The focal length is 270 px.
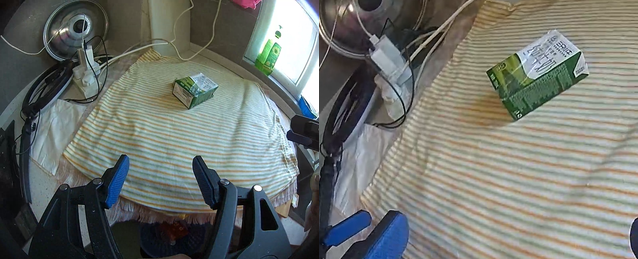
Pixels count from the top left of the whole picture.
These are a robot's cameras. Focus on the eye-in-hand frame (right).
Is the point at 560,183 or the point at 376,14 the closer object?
the point at 560,183

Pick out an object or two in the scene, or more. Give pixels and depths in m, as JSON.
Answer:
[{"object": "striped cloth", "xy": [603, 181], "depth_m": 0.211}]

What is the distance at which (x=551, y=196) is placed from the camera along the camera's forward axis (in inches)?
9.41

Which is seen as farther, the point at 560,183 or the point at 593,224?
the point at 560,183

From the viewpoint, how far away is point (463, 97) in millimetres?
404

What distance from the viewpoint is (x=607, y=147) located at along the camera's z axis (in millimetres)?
233

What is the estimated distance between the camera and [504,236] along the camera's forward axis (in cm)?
24.3

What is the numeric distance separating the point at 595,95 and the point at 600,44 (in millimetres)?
88

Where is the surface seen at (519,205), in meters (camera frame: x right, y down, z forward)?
(0.039, 0.073, 0.254)

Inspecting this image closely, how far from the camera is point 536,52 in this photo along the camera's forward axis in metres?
0.309

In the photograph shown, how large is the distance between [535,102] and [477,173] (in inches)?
4.12

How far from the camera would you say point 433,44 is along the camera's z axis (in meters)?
0.565

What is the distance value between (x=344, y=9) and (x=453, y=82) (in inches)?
15.31

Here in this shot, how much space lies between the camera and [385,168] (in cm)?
40.9

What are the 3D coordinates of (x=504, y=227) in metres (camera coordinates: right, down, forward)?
(0.023, 0.095, 0.250)

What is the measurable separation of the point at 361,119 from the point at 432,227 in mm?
314

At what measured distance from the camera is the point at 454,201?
11.83 inches
